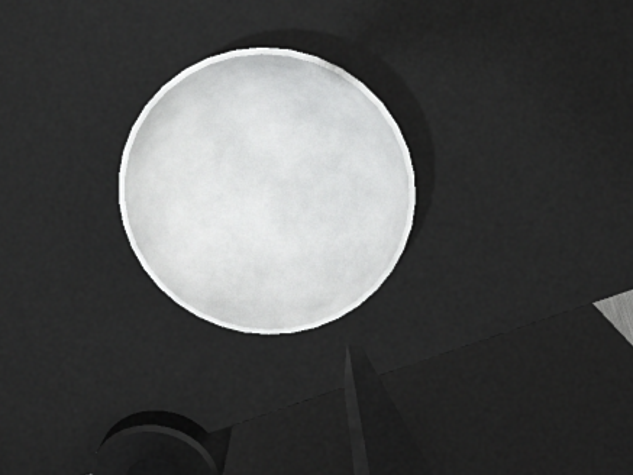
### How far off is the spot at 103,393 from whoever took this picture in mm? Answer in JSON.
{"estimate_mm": 448}

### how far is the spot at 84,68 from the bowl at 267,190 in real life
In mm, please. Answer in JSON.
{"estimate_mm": 130}

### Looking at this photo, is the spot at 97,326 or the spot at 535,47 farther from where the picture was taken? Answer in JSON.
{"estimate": "spot at 97,326"}

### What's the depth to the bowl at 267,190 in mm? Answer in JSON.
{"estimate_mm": 396}

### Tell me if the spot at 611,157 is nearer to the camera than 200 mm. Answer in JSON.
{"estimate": false}

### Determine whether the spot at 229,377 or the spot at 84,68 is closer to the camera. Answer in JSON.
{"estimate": "spot at 84,68"}

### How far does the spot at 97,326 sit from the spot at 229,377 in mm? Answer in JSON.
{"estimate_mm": 95}

